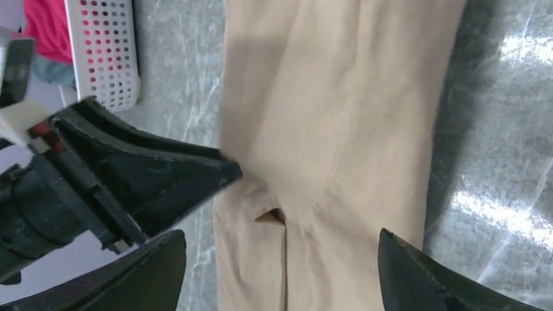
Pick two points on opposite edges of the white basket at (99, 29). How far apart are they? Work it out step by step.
Real size: about 8.3 cm
Opposite edges: (69, 33), (133, 26)
Size in pixels = sqrt((133 - 69)^2 + (33 - 26)^2) = 64 px
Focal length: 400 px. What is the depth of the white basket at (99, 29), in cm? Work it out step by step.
Depth = focal length * real size / size in pixels = 400 * 8.3 / 64 = 51.9 cm
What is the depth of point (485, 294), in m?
0.09
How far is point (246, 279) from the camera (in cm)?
36.2
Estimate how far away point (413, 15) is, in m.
0.15
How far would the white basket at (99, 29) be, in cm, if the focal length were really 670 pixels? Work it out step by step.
Depth = focal length * real size / size in pixels = 670 * 8.3 / 64 = 86.9 cm
